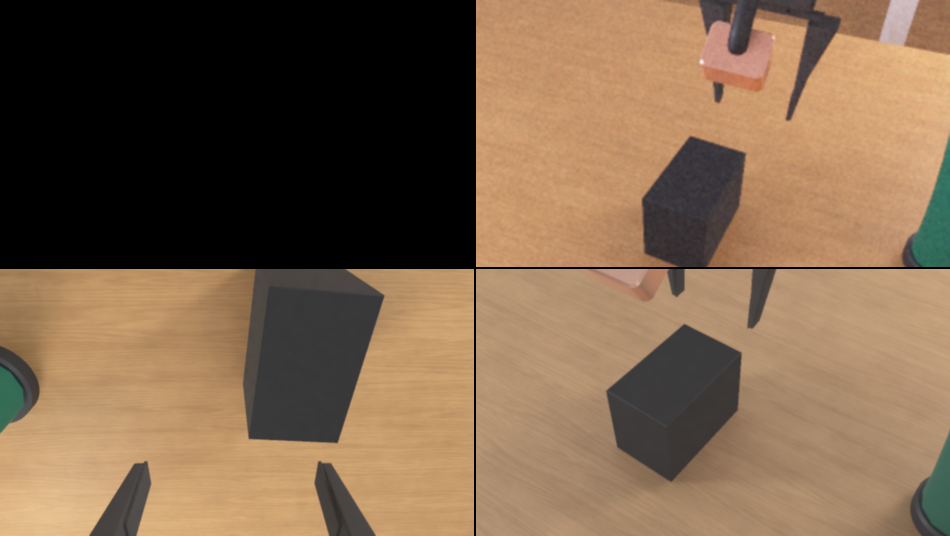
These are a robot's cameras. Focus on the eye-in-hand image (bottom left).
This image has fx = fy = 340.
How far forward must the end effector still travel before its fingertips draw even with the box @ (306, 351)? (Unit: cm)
About 13.1 cm

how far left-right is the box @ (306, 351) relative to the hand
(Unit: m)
Right 0.054 m

